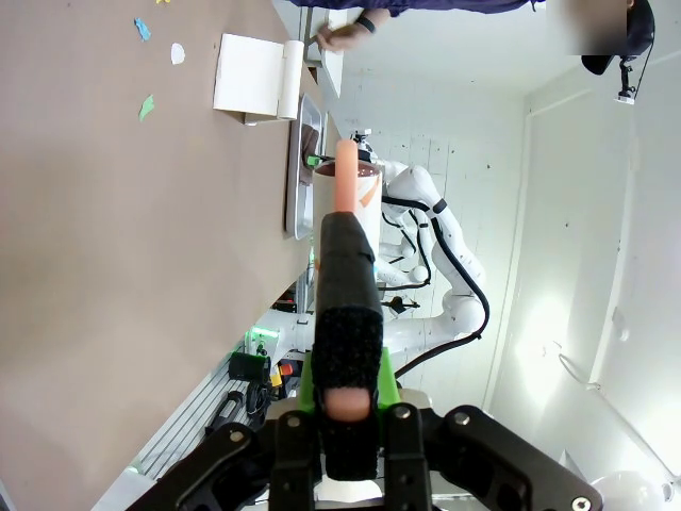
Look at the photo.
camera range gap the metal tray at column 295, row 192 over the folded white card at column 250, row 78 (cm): 44.7
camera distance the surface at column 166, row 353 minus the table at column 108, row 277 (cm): 10.8
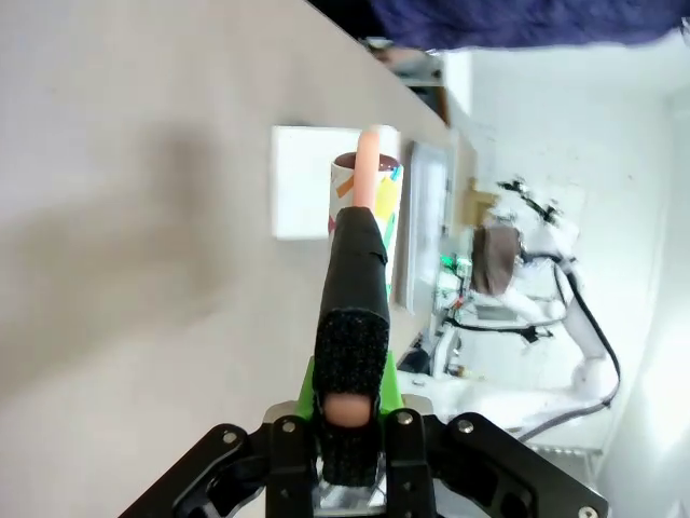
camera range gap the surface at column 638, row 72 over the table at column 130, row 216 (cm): 227.8
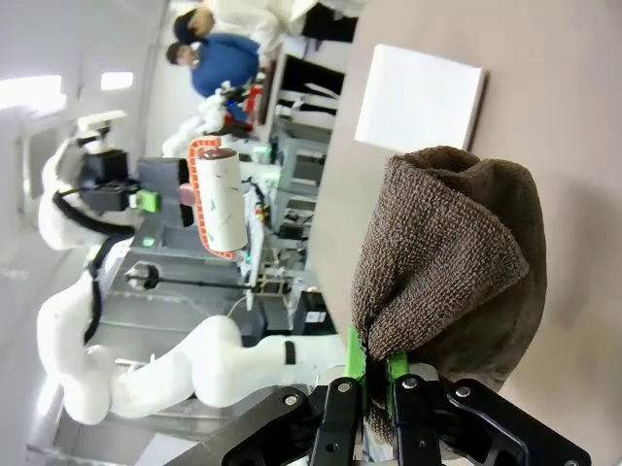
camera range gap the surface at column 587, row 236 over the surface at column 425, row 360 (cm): 6.3
